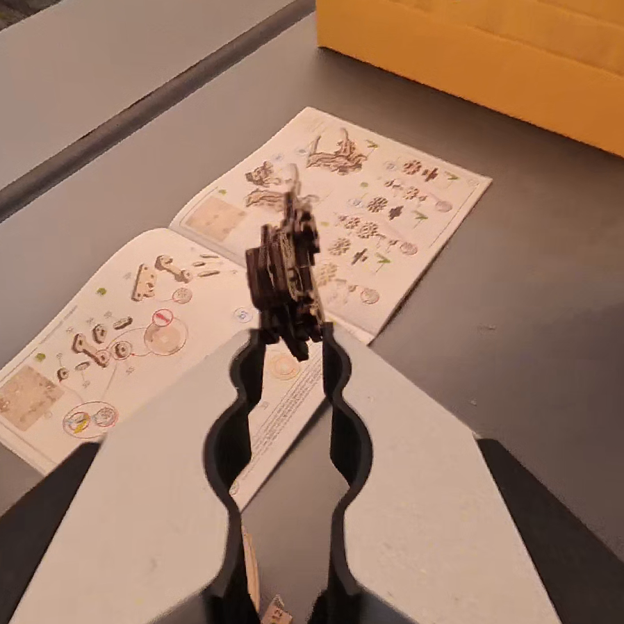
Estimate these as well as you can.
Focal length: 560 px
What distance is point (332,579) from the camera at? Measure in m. 0.071
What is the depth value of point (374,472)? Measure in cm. 8.6
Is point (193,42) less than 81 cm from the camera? Yes.
